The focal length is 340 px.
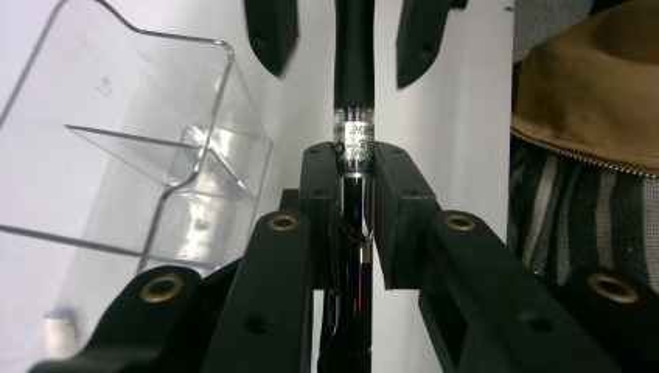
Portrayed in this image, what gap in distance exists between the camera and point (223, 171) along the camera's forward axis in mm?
140

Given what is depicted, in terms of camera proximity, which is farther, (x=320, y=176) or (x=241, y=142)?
(x=241, y=142)

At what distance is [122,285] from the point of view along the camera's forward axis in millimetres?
192

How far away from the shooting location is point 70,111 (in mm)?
131

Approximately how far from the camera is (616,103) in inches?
8.35

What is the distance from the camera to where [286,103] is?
0.222 meters

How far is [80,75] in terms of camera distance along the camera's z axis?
0.433 ft

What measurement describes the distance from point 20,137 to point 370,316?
129mm

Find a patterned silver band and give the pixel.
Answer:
[353,143]

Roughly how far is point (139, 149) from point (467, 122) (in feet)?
0.609

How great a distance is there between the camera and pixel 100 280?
0.193 metres

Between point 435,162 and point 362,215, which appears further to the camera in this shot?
point 435,162

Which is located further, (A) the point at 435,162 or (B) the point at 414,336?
(A) the point at 435,162

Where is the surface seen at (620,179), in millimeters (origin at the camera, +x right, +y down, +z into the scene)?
(169, -4, 194)

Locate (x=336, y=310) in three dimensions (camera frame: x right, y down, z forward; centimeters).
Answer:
(0.2, 3.3, 9.0)

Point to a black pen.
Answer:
[355, 86]

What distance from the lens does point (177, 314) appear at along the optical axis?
5.3 cm

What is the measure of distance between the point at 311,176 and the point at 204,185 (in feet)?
0.183

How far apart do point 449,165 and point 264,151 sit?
11.5 cm
